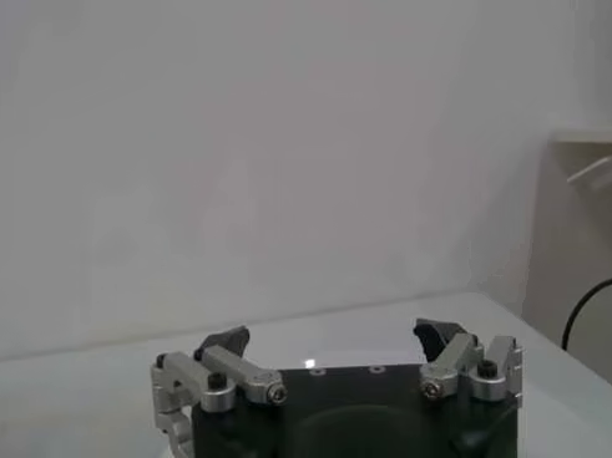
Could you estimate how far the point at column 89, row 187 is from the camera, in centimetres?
It's roughly 52.5 centimetres from the lens.
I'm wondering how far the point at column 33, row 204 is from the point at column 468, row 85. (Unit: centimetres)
Around 57.6 centimetres.
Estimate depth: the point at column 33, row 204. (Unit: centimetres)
The depth is 52.5 centimetres.
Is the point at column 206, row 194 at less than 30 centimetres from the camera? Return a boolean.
false
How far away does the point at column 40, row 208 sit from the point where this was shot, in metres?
Maybe 0.527 metres.
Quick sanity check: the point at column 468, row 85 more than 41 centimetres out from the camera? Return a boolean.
true
